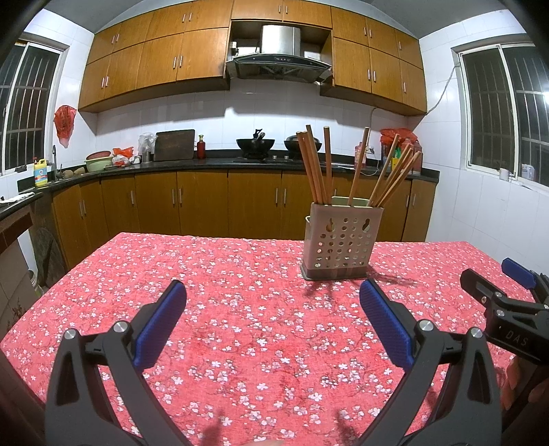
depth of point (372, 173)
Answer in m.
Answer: approximately 1.516m
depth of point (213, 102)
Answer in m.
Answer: approximately 1.741m
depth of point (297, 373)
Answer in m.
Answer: approximately 0.190m
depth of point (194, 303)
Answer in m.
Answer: approximately 0.291m
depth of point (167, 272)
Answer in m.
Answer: approximately 0.361m
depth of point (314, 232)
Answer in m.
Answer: approximately 0.343m
